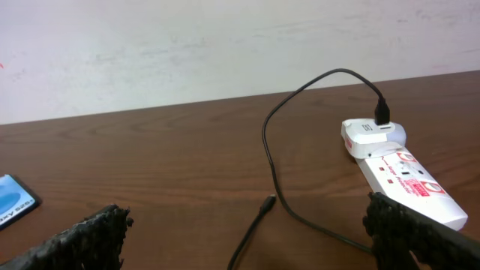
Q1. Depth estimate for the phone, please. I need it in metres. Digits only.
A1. 0.377

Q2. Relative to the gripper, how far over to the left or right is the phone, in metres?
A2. 0.341 to the left

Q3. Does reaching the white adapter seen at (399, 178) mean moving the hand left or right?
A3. right

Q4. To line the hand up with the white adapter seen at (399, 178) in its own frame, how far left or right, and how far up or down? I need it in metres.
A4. 0.187 to the right; 0.093 down

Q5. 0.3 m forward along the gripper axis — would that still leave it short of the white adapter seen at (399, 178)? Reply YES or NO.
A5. NO.

